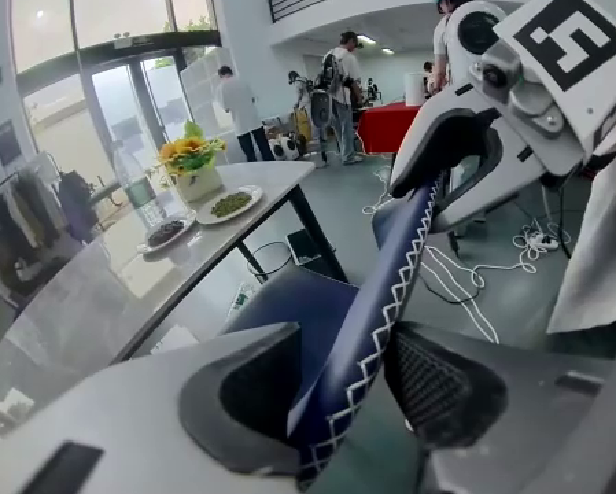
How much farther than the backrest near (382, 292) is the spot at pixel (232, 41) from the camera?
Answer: Approx. 2.71 meters
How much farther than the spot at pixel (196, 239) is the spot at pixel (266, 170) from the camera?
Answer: Approx. 0.22 meters
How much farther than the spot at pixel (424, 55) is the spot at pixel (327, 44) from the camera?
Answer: Approx. 0.66 meters
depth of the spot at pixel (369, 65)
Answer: Approx. 4.69 meters
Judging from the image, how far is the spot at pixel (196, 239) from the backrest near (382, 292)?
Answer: Approx. 0.38 meters
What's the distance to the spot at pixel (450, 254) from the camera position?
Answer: Approx. 1.06 meters
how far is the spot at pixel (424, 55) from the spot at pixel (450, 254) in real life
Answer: Approx. 6.63 meters
